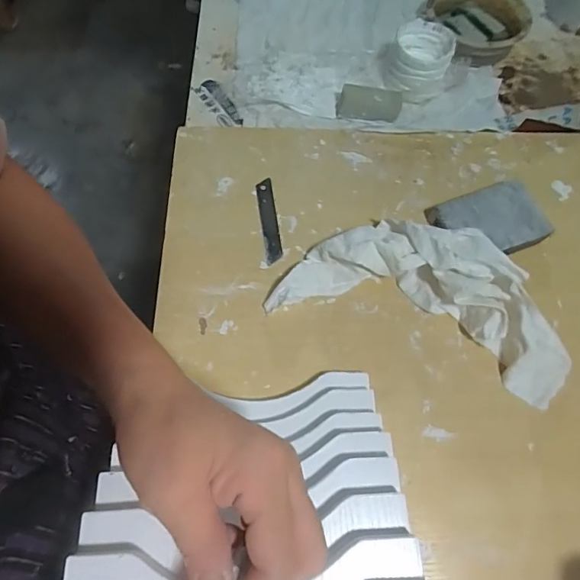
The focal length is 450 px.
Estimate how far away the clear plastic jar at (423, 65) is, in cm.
51.9
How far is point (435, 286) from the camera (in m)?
0.37
